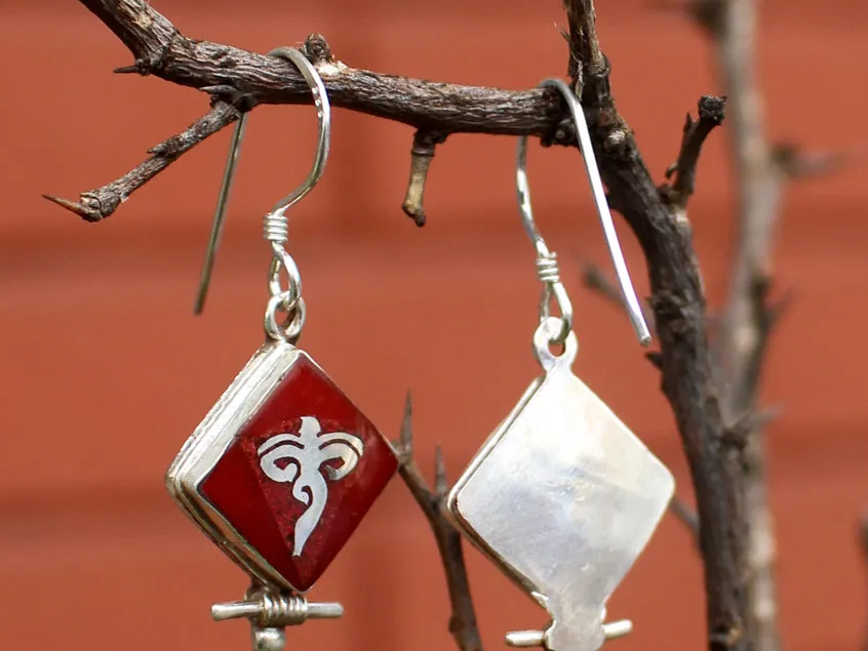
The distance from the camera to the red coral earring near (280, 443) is 133 mm.
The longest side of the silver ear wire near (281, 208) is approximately 21 mm.
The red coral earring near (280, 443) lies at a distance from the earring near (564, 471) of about 21 mm.
